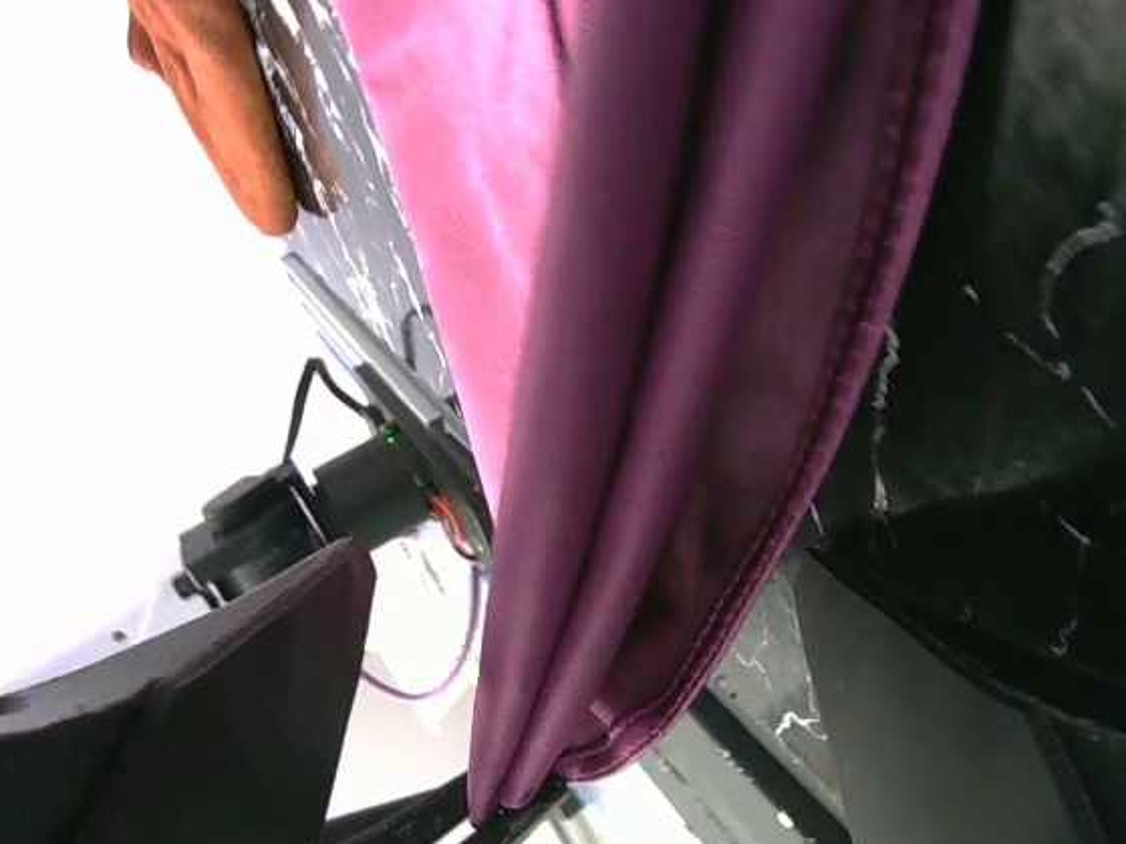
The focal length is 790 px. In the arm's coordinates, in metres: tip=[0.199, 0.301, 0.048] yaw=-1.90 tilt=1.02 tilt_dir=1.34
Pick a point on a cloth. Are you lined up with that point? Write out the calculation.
Cloth: at (186, 37)
Where the gripper would land if lowered vertically: (735, 473)
Offset right in the image ≈ -0.316 m
Offset up in the image ≈ -0.032 m (measured parallel to the ground, though from here the point appears above the landing spot)
Image right, in the arm's axes = (cos(yaw), sin(yaw)) = (cos(-1.90), sin(-1.90)) = (-0.323, -0.946)
Image up, in the arm's axes = (-sin(yaw), cos(yaw)) = (0.946, -0.323)
Move = offset right × image right + offset up × image up = -0.316 × (-0.323, -0.946) + (-0.032) × (0.946, -0.323) = (0.072, 0.309) m
New position = tip + move = (0.199, 0.301) + (0.072, 0.309) = (0.271, 0.610) m
Length of the move = √(0.072² + 0.309²) = 0.317 m
Lined up (within 0.02 m)? 0.317 ≥ 0.02, so no
